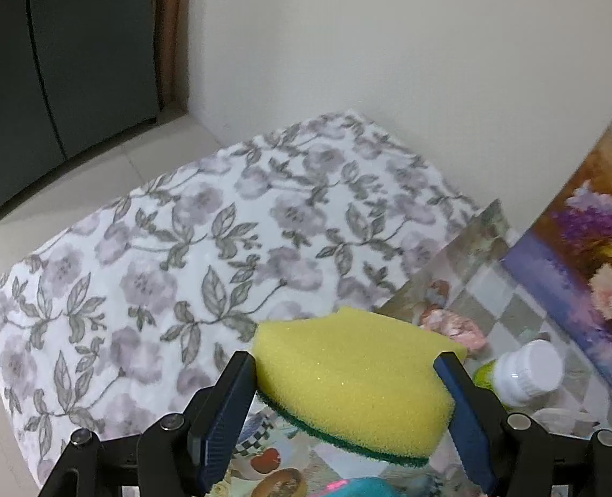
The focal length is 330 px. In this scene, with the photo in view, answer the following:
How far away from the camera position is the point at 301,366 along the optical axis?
96mm

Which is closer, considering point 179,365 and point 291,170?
point 179,365

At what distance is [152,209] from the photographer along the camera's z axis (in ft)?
1.26

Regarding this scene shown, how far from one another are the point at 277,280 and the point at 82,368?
0.23 meters

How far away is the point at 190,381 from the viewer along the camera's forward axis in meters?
0.27

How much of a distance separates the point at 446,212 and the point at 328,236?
7.60 inches

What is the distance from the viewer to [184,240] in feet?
1.19

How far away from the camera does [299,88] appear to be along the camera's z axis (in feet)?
2.29

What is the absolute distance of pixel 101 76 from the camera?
86.7 cm

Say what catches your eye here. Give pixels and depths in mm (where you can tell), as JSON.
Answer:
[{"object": "pink crumpled cloth", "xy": [451, 325], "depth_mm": 320}, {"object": "white-capped bottle", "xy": [526, 379], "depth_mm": 212}, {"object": "floral cover", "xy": [172, 269], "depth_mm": 339}, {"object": "green underside", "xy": [352, 447]}]

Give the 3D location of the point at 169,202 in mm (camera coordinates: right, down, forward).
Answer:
(-176, -61, 394)

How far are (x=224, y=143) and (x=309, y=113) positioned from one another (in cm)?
49.4

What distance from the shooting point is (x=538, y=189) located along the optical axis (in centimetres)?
39.8

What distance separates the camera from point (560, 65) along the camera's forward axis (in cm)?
28.8

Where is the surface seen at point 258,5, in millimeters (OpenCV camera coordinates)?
(-137, -609, 655)

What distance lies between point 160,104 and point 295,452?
142.8 cm

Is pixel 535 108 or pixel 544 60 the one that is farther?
pixel 535 108

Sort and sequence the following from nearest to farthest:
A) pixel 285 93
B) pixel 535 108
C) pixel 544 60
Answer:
pixel 544 60 < pixel 535 108 < pixel 285 93
